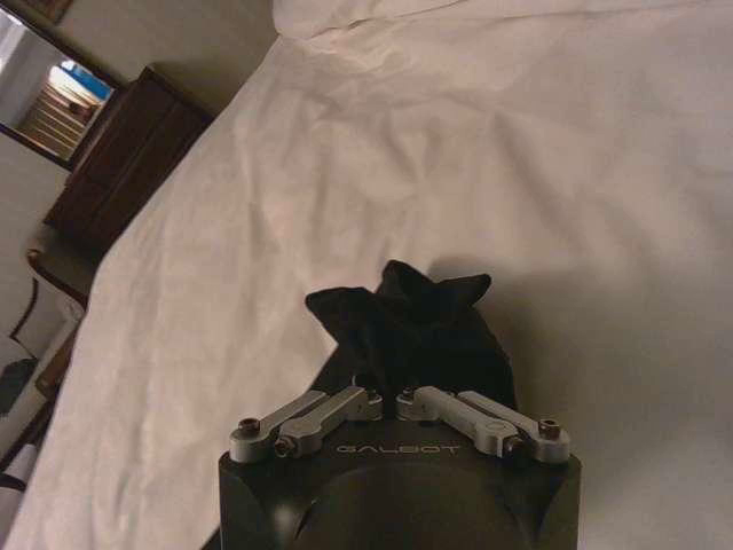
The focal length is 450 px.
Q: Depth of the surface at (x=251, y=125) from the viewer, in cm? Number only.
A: 87.0
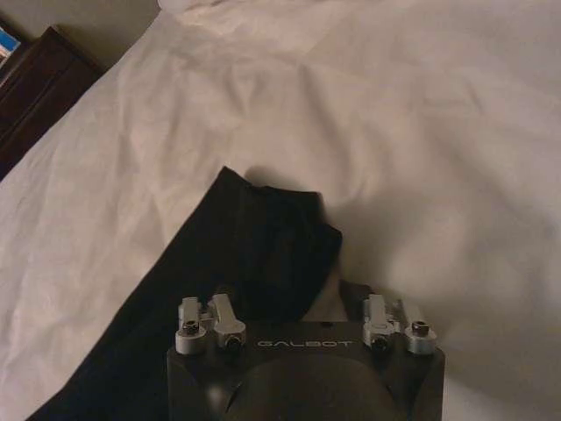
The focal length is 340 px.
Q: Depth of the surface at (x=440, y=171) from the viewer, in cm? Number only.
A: 20.6
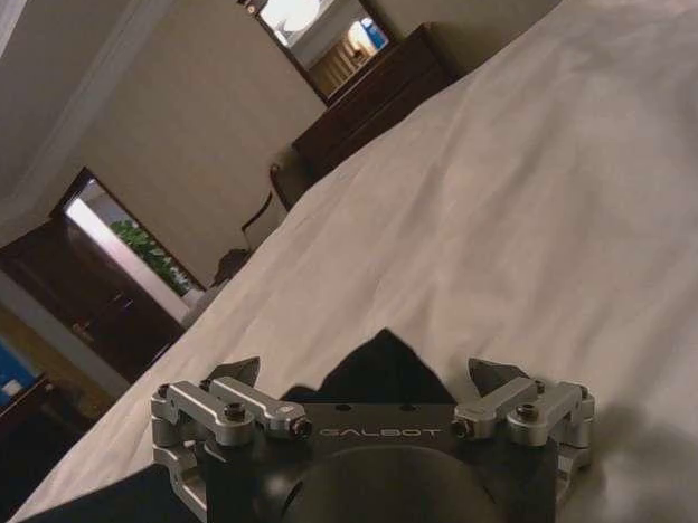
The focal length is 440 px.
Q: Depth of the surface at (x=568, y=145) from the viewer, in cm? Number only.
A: 31.1
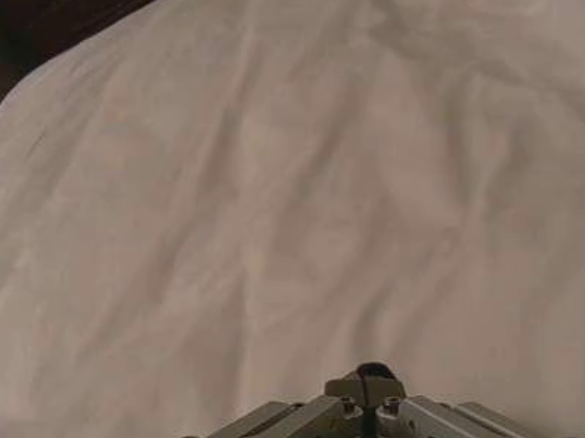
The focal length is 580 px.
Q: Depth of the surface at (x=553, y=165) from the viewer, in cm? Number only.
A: 32.5
